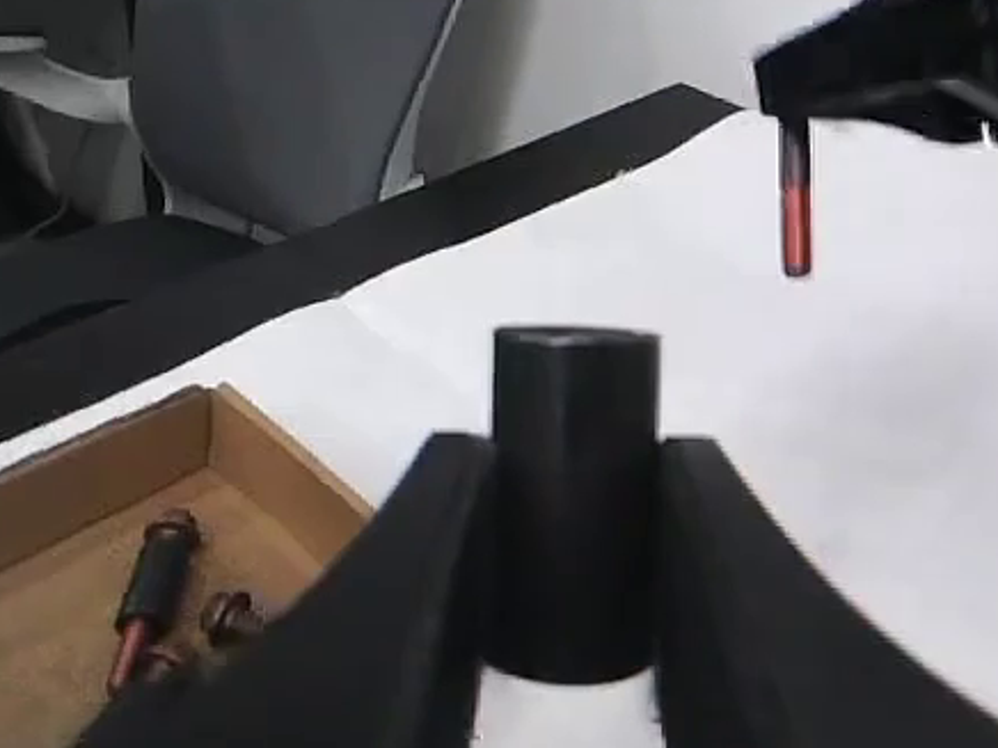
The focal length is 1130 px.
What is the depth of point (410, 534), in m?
0.092
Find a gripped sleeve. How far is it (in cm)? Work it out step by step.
Pixel: (575, 504)
Edges: (568, 685), (579, 328)
Size in the image = √((579 - 568)² + (685 - 328)²) = 357 px
True size ≈ 3.4 cm
Depth = focal length × true size / size in the image = 1130 × 3.4 / 357 = 10.8 cm
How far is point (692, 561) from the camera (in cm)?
9.3
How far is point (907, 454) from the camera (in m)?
0.505
